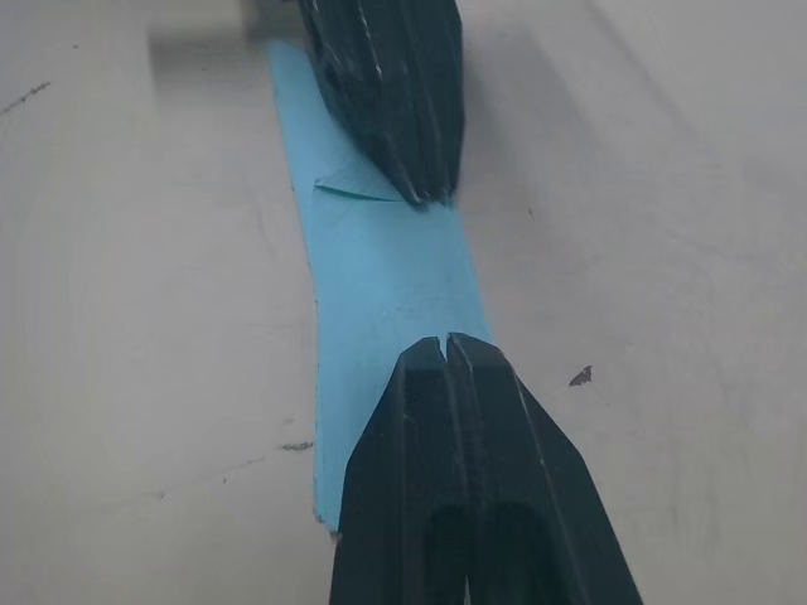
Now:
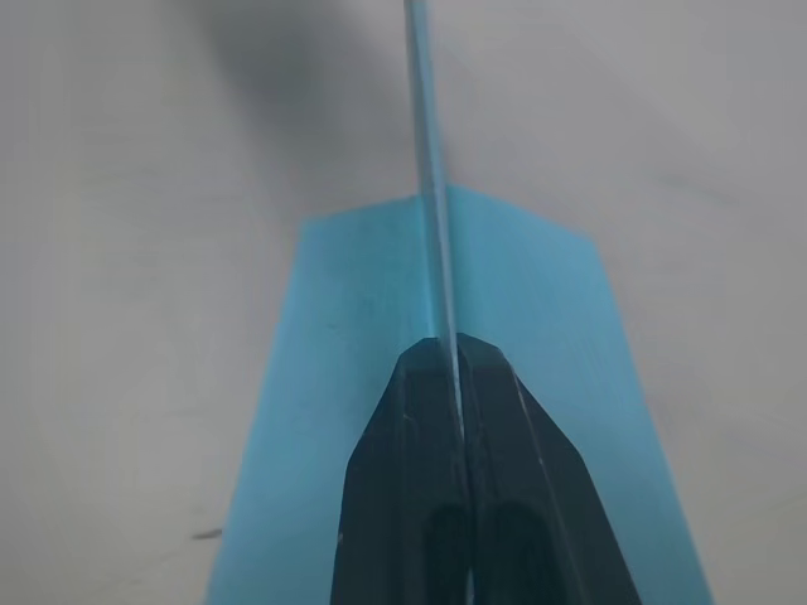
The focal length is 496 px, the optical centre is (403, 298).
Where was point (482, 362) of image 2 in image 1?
on the gripper
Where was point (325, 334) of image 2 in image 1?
hidden
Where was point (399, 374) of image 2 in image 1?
on the gripper
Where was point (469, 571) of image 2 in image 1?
on the gripper
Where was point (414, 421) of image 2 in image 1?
on the gripper
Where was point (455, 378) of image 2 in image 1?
on the gripper
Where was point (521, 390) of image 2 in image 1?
on the gripper
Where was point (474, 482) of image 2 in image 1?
on the gripper
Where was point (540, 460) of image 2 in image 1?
on the gripper
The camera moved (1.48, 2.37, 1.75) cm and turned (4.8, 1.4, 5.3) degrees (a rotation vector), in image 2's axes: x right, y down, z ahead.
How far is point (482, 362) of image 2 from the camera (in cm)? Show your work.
Match in image 1: it moves with the camera, so can't triangulate
Estimated depth ~ 7.8 cm
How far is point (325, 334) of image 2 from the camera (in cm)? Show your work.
Match in image 1: hidden, so can't triangulate
Estimated depth ~ 10.5 cm
